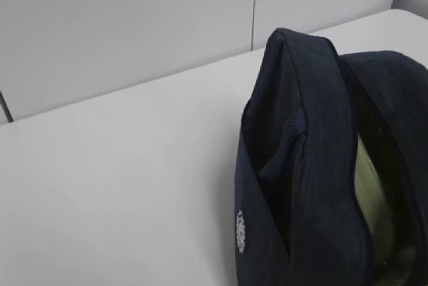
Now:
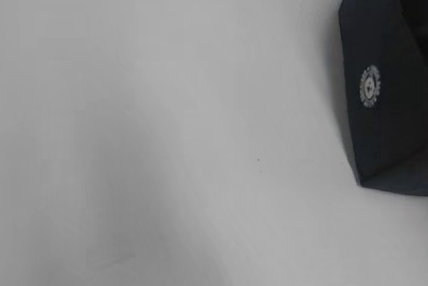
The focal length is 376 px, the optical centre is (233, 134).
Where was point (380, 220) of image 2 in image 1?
out of view
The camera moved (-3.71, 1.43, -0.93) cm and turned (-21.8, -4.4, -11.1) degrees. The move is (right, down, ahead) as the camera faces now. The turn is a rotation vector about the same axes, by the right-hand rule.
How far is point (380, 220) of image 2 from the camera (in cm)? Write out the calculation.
In image 1: out of view, so can't triangulate
Depth by eye ~ 27.5 cm
